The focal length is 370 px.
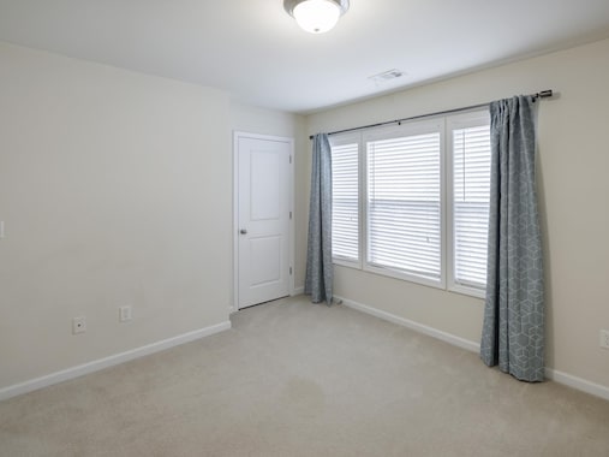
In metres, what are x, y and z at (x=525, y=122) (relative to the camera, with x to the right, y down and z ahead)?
(1.68, -0.81, 2.71)

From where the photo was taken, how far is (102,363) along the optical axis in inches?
120

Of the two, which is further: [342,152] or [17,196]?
[342,152]

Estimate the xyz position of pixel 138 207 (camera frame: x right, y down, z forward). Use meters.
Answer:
(-1.45, -0.18, 3.25)

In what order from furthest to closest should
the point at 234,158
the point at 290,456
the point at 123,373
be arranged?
the point at 234,158 → the point at 123,373 → the point at 290,456

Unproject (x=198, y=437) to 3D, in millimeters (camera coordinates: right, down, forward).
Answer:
(-617, 1222, 2164)

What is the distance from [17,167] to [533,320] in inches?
154

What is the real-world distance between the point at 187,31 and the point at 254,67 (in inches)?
29.1

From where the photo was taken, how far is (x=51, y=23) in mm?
2305

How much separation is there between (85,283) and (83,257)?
0.20 meters

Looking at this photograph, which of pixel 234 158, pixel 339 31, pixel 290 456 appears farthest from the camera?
pixel 234 158

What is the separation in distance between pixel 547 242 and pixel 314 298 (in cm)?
269

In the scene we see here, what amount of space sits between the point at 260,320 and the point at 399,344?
1543 mm

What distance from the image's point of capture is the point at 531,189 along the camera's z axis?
8.74ft

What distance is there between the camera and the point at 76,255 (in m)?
2.93

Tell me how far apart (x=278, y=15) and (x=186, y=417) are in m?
2.53

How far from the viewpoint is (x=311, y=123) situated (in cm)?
489

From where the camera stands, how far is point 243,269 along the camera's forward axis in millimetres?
4463

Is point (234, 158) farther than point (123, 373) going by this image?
Yes

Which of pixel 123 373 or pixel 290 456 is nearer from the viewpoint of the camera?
pixel 290 456

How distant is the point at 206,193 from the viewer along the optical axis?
367cm

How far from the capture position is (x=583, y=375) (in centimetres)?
257

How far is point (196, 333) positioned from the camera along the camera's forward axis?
3620 millimetres
